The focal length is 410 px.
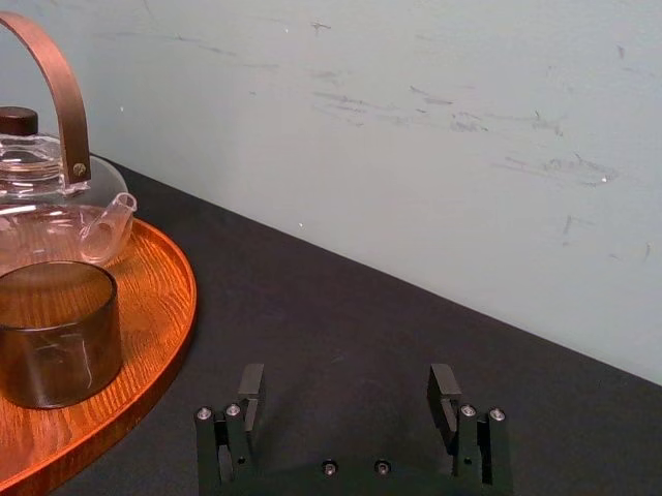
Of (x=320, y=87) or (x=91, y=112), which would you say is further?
(x=91, y=112)

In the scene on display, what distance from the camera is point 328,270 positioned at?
1.376 ft

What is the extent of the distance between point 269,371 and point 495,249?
235 mm

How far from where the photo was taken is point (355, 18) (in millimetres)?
365

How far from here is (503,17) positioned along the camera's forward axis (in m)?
0.317

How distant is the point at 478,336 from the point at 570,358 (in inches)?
3.25

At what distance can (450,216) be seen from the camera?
389mm

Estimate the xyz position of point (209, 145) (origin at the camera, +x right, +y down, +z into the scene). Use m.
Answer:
(-0.148, -0.131, 0.487)

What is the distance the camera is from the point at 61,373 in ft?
0.731

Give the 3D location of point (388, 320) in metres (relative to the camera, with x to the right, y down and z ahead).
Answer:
(0.049, 0.059, 0.362)

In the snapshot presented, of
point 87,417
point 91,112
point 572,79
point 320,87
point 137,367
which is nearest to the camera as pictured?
point 87,417

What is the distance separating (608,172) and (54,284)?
16.00 inches

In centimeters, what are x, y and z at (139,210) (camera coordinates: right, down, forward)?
(-22.2, -5.0, 46.4)

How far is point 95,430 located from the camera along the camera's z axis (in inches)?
8.27

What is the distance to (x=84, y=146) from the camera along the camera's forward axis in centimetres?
28.5

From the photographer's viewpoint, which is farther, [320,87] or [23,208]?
[320,87]

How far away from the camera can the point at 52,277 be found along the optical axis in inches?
9.75

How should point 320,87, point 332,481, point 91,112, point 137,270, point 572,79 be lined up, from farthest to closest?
point 91,112 > point 320,87 > point 137,270 > point 572,79 > point 332,481

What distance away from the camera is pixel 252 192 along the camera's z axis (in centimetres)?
48.1

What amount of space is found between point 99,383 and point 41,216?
0.435 ft

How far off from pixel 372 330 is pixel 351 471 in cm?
22.8

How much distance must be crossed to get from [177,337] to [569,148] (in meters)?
0.341

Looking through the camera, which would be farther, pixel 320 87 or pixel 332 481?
pixel 320 87
